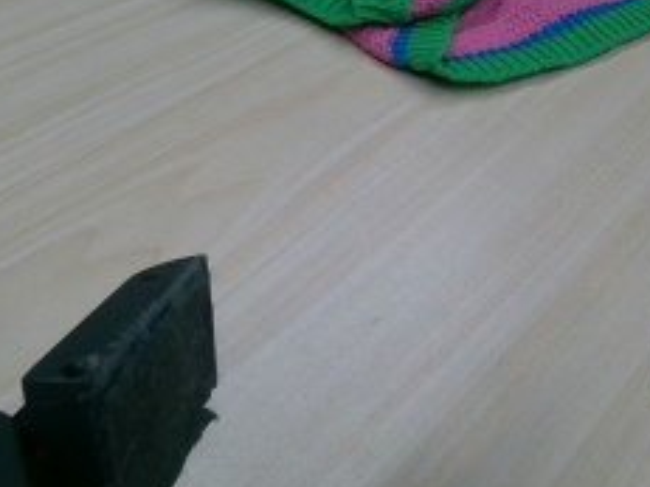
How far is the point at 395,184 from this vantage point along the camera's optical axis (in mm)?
211

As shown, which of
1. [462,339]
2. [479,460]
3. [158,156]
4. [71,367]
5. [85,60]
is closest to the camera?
[71,367]

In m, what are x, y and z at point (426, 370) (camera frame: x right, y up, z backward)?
(0.028, -0.035, -0.167)

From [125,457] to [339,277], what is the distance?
121 millimetres

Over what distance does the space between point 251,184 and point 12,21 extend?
145 mm

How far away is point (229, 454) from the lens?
0.156 metres

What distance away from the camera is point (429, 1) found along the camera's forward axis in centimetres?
25.2

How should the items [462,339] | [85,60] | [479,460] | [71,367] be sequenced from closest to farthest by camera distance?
[71,367] < [479,460] < [462,339] < [85,60]

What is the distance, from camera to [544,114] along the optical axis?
0.232m

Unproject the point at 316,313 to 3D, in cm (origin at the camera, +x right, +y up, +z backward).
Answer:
(-0.2, -2.1, -18.0)

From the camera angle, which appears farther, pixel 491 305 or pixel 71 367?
pixel 491 305

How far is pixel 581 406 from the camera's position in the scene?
158 millimetres

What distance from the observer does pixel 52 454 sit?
68 millimetres

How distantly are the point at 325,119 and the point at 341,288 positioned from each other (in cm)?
7.7

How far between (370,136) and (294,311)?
0.079 m

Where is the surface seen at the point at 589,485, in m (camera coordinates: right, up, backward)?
(0.066, -0.061, -0.146)

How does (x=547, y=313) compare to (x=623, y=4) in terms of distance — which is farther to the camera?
(x=623, y=4)

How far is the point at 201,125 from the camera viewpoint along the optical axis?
232mm

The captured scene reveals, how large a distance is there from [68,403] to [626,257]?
17.4 cm

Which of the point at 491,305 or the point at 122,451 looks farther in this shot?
the point at 491,305

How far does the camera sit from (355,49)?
0.260 m

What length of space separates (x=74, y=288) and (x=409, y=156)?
11.8 cm

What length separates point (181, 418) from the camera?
86mm
